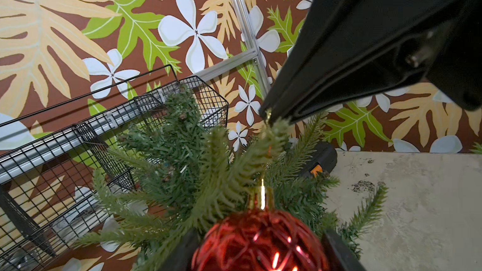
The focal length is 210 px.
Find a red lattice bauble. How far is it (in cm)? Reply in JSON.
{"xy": [261, 269], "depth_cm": 6.1}
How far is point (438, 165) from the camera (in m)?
0.538
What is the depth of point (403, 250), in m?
0.396
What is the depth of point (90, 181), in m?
0.407
